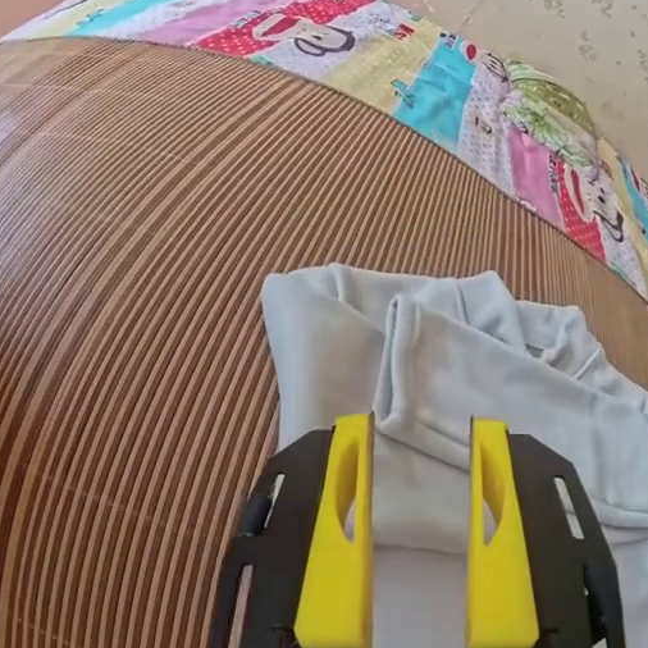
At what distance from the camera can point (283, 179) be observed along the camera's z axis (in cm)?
35.5

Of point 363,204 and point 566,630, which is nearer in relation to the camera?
point 566,630

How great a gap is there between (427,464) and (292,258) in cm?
19.8

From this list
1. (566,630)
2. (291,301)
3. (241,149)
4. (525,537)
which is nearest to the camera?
(566,630)

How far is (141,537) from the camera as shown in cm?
18.2

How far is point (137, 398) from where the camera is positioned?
8.82 inches

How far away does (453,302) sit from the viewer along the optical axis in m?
0.318

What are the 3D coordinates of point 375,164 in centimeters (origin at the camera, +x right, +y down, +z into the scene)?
(5.0, -18.7, 40.9)

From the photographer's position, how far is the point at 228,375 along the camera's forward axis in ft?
0.806

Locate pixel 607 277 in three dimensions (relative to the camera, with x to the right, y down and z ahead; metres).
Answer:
(0.454, -0.108, 0.480)

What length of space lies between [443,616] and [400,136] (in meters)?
0.536

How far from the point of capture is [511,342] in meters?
0.304

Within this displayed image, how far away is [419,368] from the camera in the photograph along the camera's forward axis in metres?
0.272

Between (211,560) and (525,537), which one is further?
(211,560)

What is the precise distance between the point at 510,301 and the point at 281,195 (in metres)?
0.237

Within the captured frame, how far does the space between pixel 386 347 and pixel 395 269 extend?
0.100 metres

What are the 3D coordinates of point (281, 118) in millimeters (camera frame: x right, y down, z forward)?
(-61, -241, 406)

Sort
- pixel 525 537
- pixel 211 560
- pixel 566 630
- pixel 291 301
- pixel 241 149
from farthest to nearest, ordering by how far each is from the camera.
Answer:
pixel 241 149, pixel 291 301, pixel 211 560, pixel 525 537, pixel 566 630

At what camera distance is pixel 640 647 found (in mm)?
168

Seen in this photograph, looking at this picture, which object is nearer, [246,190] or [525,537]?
[525,537]

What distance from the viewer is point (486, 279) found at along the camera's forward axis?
333mm

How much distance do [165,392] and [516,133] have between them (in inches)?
31.28

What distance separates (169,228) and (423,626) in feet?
1.196
